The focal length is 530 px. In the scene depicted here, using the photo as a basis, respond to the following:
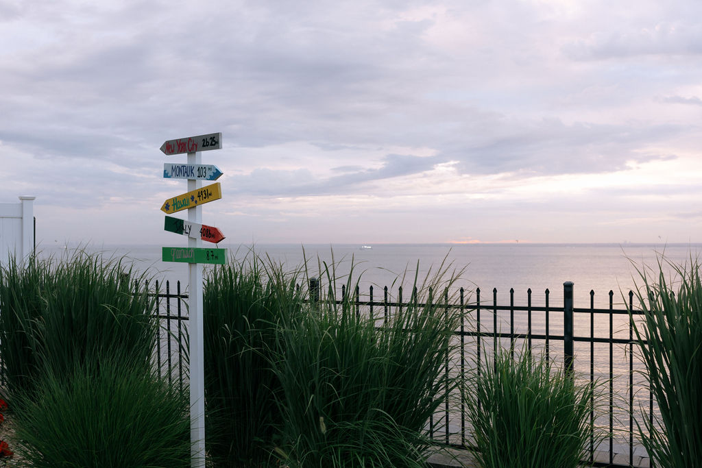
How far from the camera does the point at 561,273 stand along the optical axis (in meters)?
70.9

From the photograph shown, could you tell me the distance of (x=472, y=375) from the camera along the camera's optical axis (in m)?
3.60

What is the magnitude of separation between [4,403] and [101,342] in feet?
5.41

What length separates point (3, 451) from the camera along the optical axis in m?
4.49

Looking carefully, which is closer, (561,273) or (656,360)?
(656,360)

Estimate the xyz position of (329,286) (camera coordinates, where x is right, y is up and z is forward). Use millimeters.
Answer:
(-158, -386, 3900)

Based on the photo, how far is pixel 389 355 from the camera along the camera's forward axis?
347 cm

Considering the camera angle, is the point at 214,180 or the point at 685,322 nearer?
the point at 685,322

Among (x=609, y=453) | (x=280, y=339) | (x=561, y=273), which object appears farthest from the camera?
(x=561, y=273)

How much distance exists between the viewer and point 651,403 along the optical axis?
430 cm

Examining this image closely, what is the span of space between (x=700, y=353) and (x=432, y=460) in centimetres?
228

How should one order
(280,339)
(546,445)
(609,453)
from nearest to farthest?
1. (546,445)
2. (280,339)
3. (609,453)

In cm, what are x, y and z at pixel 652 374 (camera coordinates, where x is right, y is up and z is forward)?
(199, -93, 352)

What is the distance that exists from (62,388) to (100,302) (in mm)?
1039

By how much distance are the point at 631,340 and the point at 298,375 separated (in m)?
2.48

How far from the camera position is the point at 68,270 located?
220 inches

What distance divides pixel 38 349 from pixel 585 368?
39.0 ft

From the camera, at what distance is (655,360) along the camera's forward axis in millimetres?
3592

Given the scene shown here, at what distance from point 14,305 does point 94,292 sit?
1709mm

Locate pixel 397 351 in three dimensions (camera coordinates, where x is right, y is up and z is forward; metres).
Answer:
(0.31, -0.79, 3.56)

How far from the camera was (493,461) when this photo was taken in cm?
323

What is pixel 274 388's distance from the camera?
4.32 meters

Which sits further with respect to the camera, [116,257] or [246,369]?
[116,257]
